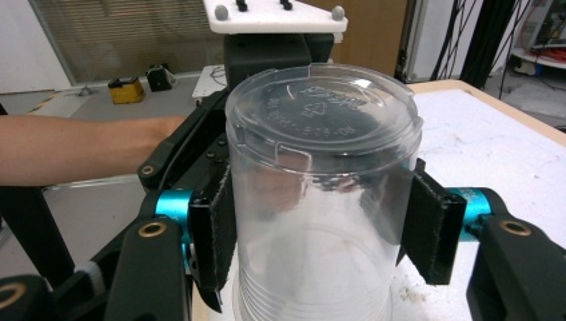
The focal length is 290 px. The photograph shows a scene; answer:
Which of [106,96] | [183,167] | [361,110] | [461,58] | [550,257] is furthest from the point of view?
[106,96]

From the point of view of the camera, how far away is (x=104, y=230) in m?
1.13

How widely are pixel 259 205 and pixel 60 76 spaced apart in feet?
9.71

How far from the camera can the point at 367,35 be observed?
5.837 feet

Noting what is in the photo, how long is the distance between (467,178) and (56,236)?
61.5 centimetres

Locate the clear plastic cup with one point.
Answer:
(321, 201)

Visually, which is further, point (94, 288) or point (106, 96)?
point (106, 96)

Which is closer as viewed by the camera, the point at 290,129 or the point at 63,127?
the point at 290,129

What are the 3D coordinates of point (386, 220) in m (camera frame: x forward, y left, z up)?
(0.080, -0.029, -0.017)

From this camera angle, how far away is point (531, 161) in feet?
1.28

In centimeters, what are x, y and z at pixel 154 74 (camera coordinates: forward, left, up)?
(218.3, 97.1, 64.7)

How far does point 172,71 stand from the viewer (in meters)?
2.38

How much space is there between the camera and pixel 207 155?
5.72 inches

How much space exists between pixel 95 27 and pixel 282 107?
8.774ft

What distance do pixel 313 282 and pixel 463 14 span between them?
1.33 m

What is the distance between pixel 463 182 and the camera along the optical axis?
0.36 m

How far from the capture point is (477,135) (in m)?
0.45

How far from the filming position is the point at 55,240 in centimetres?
46.4
